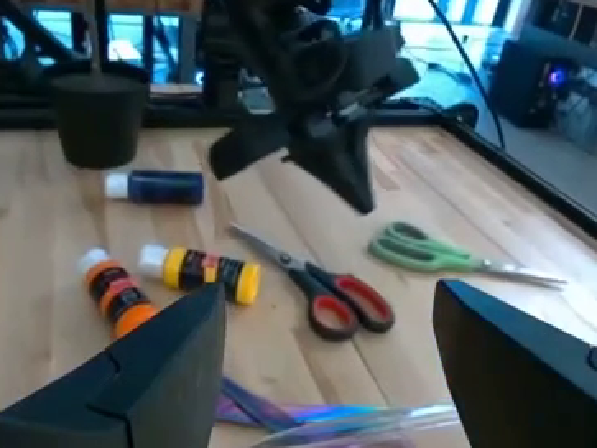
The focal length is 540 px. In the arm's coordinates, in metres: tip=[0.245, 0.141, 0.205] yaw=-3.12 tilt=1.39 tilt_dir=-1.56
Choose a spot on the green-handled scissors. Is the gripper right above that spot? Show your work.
Green-handled scissors: pixel (402, 246)
Going straight down, the gripper lands: below the picture
Error right in the picture: about 0.112 m
Error up in the picture: about 0.367 m
Picture right, in the arm's axes = (cos(yaw), sin(yaw)) = (cos(-3.12), sin(-3.12)) = (-1.000, -0.022)
Picture up, in the arm's axes = (-sin(yaw), cos(yaw)) = (0.022, -1.000)
Move = error right * picture right + error up * picture up = 0.112 * (-1.000, -0.022) + 0.367 * (0.022, -1.000) = (-0.104, -0.369) m
Target = tip + move = (0.245, 0.141) + (-0.104, -0.369) = (0.141, -0.228) m
Length of the move = sqrt((-0.104)^2 + (-0.369)^2) = 0.383 m
Lined up (within 0.02 m)? 0.383 >= 0.02, so no
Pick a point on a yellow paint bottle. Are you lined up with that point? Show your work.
Yellow paint bottle: pixel (183, 266)
Going straight down, the gripper lands: below the picture
Error right in the picture: about -0.089 m
Error up in the picture: about 0.273 m
Picture right, in the arm's axes = (cos(yaw), sin(yaw)) = (cos(-3.12), sin(-3.12)) = (-1.000, -0.022)
Picture up, in the arm's axes = (-sin(yaw), cos(yaw)) = (0.022, -1.000)
Move = error right * picture right + error up * picture up = -0.089 * (-1.000, -0.022) + 0.273 * (0.022, -1.000) = (0.095, -0.271) m
Target = tip + move = (0.245, 0.141) + (0.095, -0.271) = (0.340, -0.130) m
Length of the move = sqrt(0.095^2 + (-0.271)^2) = 0.287 m
Lined up (within 0.02 m)? 0.287 >= 0.02, so no
